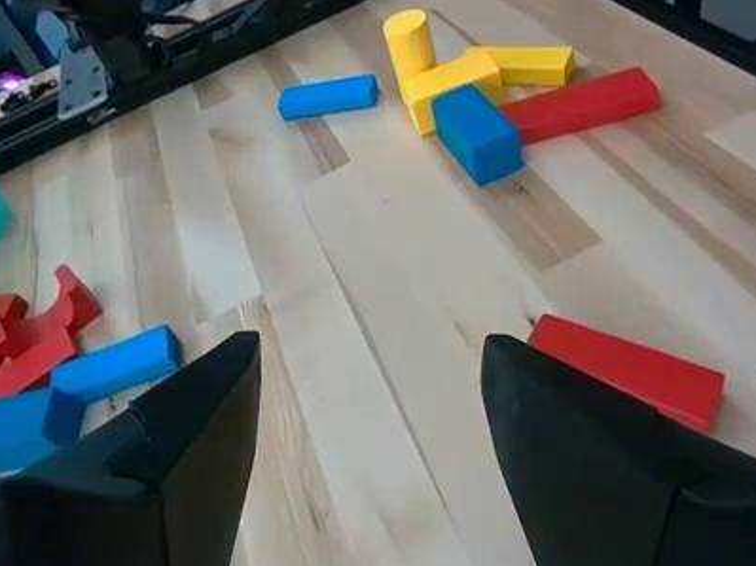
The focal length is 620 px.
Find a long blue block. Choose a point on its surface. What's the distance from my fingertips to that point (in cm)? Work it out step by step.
Where the fingertips would meet: pixel (377, 360), depth ≈ 11.0 cm
Long blue block: pixel (307, 99), depth ≈ 47.4 cm
Ahead = object depth − fingertip depth = 47.4 − 11.0 = 36.4 cm
Right of the fingertips ≈ -2.0 cm
Down from the fingertips ≈ -13.8 cm
Distance = √(ahead² + right² + down²) = √(36.4² + (-2.0)² + (-13.8)²) = 39.0 cm
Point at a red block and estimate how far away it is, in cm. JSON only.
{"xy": [679, 387], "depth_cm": 24.1}
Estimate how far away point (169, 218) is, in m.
0.449
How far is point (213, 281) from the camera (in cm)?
39.1
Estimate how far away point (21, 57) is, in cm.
179.8
